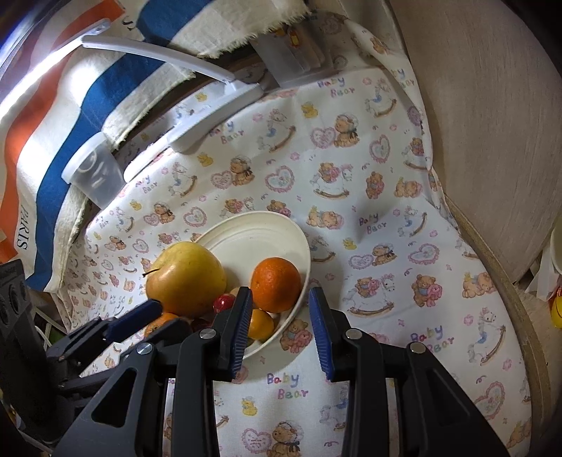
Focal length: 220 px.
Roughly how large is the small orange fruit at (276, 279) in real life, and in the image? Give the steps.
Actual span ≈ 4.8 cm
Edge pixels: (269, 311), (282, 258)
Span in the image = √((282 − 269)² + (311 − 258)²) = 55 px
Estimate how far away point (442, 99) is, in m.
0.13
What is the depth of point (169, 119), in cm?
28.5
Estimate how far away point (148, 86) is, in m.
0.22
